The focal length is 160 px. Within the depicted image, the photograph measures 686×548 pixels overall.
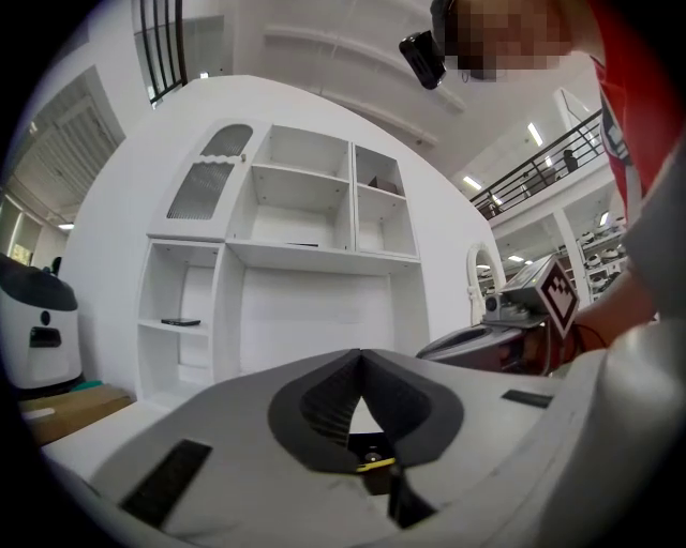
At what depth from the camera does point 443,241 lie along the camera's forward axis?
106.3 centimetres

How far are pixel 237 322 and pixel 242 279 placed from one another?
16.7 centimetres

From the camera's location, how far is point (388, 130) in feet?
12.69

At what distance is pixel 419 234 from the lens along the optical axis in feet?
3.19

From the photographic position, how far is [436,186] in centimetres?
127.9

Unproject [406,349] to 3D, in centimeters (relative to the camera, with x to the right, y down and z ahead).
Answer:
(26.0, 32.4, 63.8)

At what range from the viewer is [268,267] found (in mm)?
613

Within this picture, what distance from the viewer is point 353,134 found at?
1074mm

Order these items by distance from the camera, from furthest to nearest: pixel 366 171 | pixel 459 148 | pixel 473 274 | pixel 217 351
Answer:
1. pixel 459 148
2. pixel 473 274
3. pixel 366 171
4. pixel 217 351

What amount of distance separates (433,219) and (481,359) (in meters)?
1.22

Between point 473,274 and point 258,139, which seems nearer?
point 258,139

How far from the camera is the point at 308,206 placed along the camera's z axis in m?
0.71

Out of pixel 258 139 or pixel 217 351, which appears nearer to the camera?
pixel 217 351

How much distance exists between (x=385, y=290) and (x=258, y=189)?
73.7 centimetres

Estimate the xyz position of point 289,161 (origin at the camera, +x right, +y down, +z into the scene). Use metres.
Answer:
(-0.307, -0.621, 0.750)

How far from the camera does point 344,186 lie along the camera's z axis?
607mm

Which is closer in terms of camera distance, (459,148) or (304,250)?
(304,250)

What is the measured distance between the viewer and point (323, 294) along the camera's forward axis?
0.68 m

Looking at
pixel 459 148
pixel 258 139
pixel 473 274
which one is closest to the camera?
pixel 258 139

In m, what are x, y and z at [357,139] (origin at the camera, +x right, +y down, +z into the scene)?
(0.088, -1.076, 1.064)

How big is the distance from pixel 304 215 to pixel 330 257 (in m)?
0.35

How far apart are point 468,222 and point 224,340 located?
1.99m

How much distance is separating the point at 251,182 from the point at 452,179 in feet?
22.29
